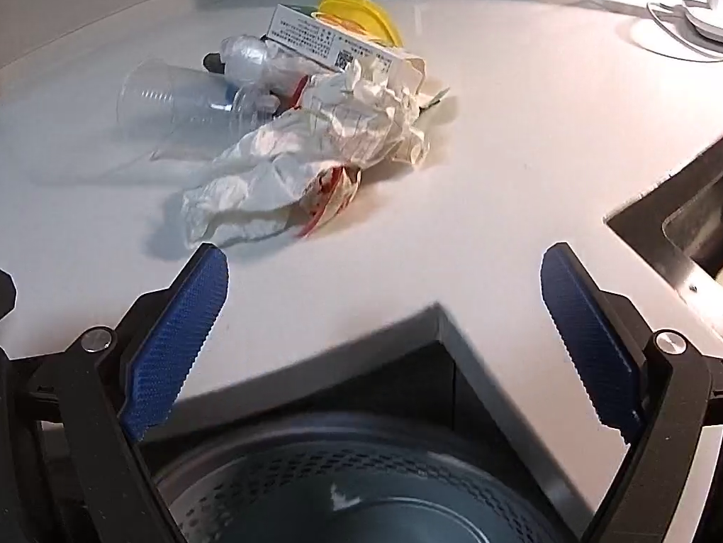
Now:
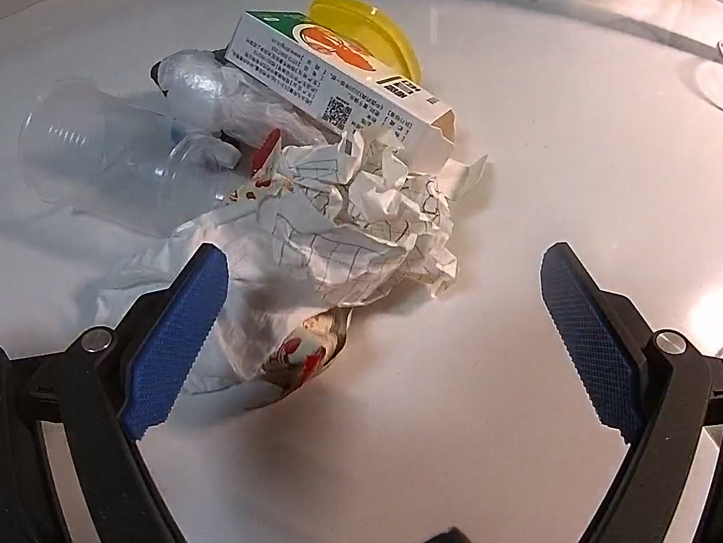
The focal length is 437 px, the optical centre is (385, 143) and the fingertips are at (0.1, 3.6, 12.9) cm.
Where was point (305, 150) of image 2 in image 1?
[325, 77]
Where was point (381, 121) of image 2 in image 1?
[372, 58]
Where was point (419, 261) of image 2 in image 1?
[399, 132]
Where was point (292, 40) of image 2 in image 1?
[311, 18]
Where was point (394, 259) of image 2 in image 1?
[383, 126]
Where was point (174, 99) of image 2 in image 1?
[232, 66]
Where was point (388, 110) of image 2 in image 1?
[376, 53]
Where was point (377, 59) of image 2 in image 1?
[369, 32]
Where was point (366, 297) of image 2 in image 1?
[369, 158]
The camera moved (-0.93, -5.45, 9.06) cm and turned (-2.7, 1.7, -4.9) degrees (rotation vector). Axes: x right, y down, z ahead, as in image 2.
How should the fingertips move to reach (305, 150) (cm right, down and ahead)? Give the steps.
Match in image 1: (325, 77)
Lens distortion: small
Without the rotation = (325, 77) rotated by (2.7, -1.7, 4.9) degrees = (318, 50)
Disparity in y = 50 − 150 = -100 px
Pixels from centre = 50 − 143 = -93 px
Depth = (focal length × move down − pixels from centre × move ahead) ÷ disparity = (437 × (-5.45) − (-93) × 9.06) ÷ (-100) = (-2381.65 − (-842.58)) ÷ (-100) = -1539.07 ÷ (-100) = 15.4 cm
Right of the camera = (x − centre x) × depth ÷ focal length = (305 − 385) × 15.4 ÷ 437 = -2.8 cm
Down from the camera = (y − centre y) × depth ÷ focal length = (150 − 143) × 15.4 ÷ 437 = 0.2 cm
Offset = (right, down, depth) − fingertips = (-2.8, 0.2, 15.4) − (0.1, 3.6, 12.9) = (-2.9, -3.4, 2.5) cm
Would closing now pinch that exact spot? no
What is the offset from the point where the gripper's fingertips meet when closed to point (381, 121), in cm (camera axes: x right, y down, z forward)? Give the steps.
Match in image 1: (372, 58)
Lens distortion: small
Without the rotation = (372, 58) rotated by (2.7, -1.7, 4.9) degrees = (367, 35)
Disparity in y = 35 − 121 = -86 px
Pixels from centre = 35 − 143 = -108 px
Depth = (focal length × move down − pixels from centre × move ahead) ÷ disparity = (437 × (-5.45) − (-108) × 9.06) ÷ (-86) = (-2381.65 − (-978.48)) ÷ (-86) = -1403.17 ÷ (-86) = 16.3 cm
Right of the camera = (x − centre x) × depth ÷ focal length = (381 − 385) × 16.3 ÷ 437 = -0.1 cm
Down from the camera = (y − centre y) × depth ÷ focal length = (121 − 143) × 16.3 ÷ 437 = -0.8 cm
Offset = (right, down, depth) − fingertips = (-0.1, -0.8, 16.3) − (0.1, 3.6, 12.9) = (-0.2, -4.4, 3.4) cm
Would closing now pinch that exact spot? no
